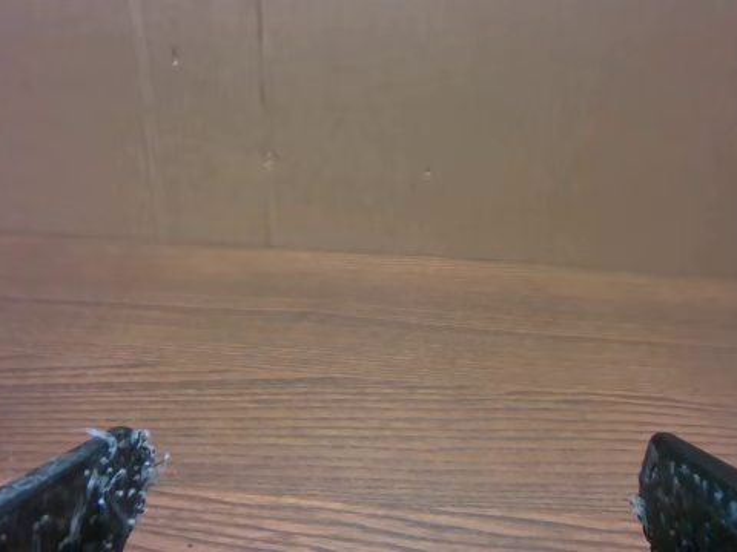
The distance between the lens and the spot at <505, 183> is 59 centimetres.
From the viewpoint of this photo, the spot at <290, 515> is 29 centimetres away.
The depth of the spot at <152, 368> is 42 centimetres.
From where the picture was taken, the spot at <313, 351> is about 44 centimetres away.
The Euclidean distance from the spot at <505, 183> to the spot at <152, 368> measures 42 centimetres.
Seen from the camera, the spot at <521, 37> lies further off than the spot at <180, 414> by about 15 centimetres.
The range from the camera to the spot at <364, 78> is 56 centimetres.
